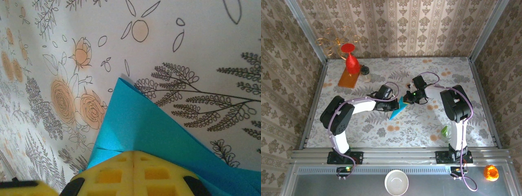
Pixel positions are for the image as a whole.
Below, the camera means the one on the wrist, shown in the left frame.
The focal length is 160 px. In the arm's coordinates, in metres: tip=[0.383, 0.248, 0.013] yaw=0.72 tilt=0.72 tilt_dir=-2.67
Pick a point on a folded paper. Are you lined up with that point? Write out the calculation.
Folded paper: at (143, 122)
Spot straight below the gripper: (135, 157)
Gap right in the image ≈ 0.007 m
Gap up in the image ≈ 0.025 m
Image right, in the arm's axes = (cos(yaw), sin(yaw)) = (cos(0.72), sin(0.72)) = (0.752, 0.659)
Image up, in the arm's axes = (-sin(yaw), cos(yaw)) = (-0.659, 0.752)
Move = gap right × image right + gap up × image up = 0.007 × (0.752, 0.659) + 0.025 × (-0.659, 0.752) = (-0.011, 0.023) m
Goal = tip + move = (0.383, 0.248) + (-0.011, 0.023) = (0.372, 0.271) m
Distance to move = √((-0.011)² + 0.023²) = 0.025 m
Lined up (within 0.02 m)? 0.025 ≥ 0.02, so no
